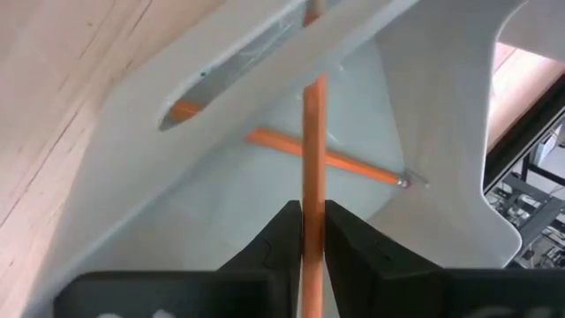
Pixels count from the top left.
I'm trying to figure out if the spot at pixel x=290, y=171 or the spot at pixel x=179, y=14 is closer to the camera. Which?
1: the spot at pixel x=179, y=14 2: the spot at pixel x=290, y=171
1
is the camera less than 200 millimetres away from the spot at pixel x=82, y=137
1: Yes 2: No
1
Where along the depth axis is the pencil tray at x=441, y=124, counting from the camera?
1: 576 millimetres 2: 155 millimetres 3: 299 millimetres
2
